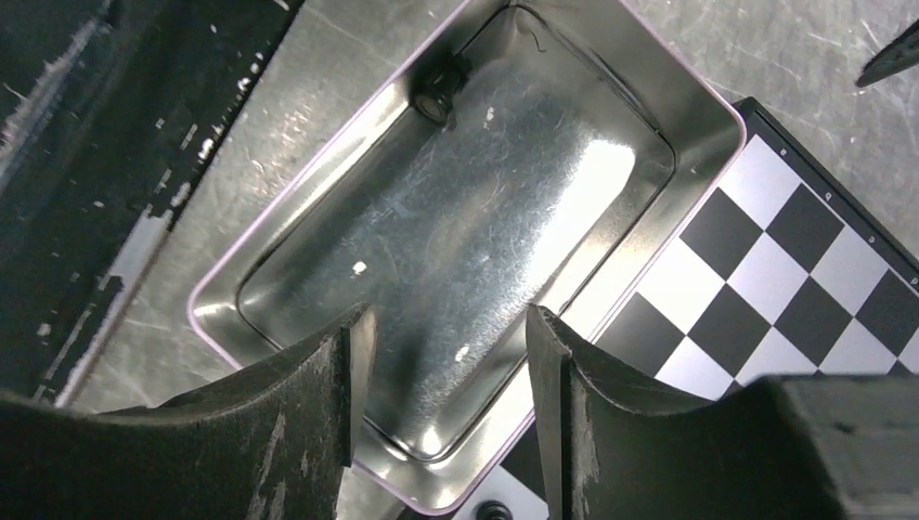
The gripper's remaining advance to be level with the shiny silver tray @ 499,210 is 7 cm.
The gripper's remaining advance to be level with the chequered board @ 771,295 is 5 cm.
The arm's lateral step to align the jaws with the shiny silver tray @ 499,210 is 2 cm to the right.
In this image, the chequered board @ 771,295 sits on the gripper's right.
